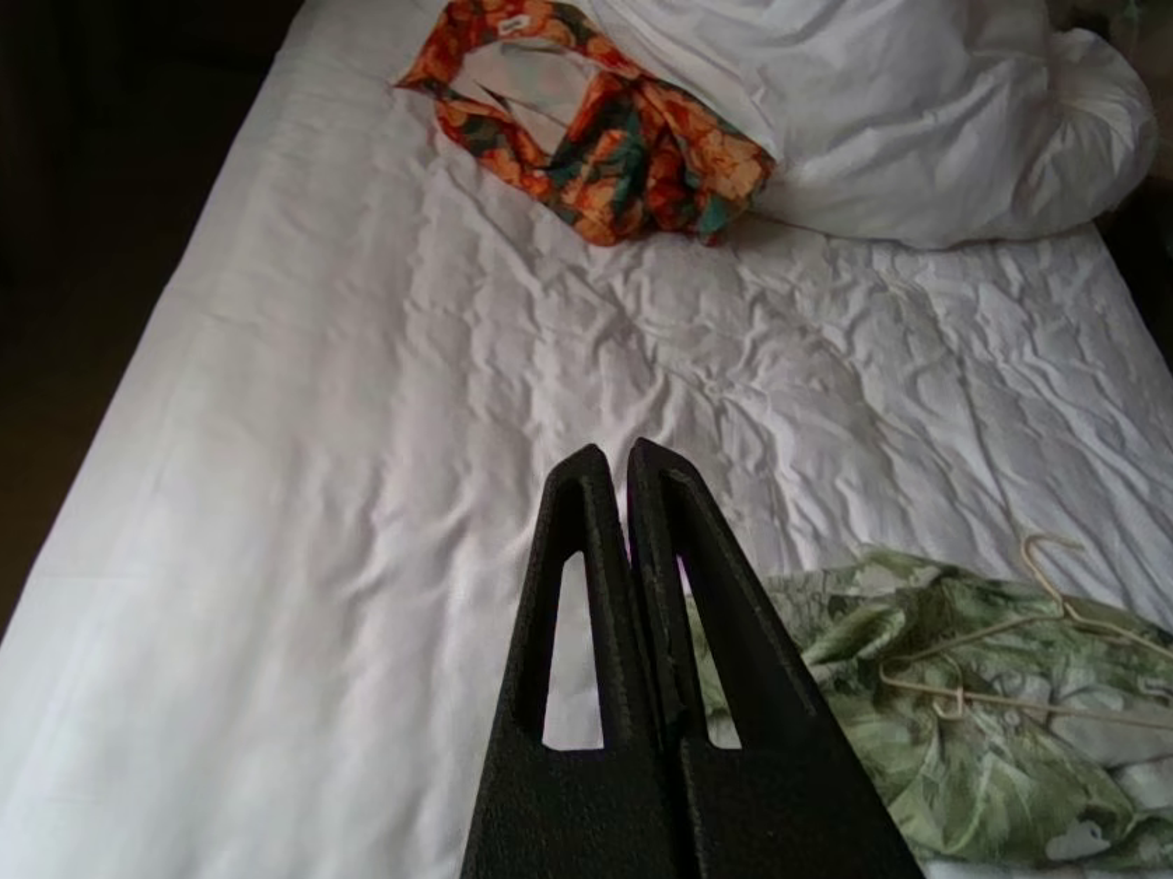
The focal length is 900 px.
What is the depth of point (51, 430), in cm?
146.0
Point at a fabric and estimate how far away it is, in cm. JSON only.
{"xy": [1019, 785], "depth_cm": 65.0}
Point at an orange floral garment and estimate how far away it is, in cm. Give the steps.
Location: (652, 165)
Edges: (531, 194), (631, 61)
Size in the image = √((631 − 531)² + (194 − 61)²) = 166 px
Real size ≈ 19.5 cm
Depth = focal length × real size / size in the image = 900 × 19.5 / 166 = 105.7 cm
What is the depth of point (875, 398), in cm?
97.9
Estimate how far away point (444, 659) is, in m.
0.68
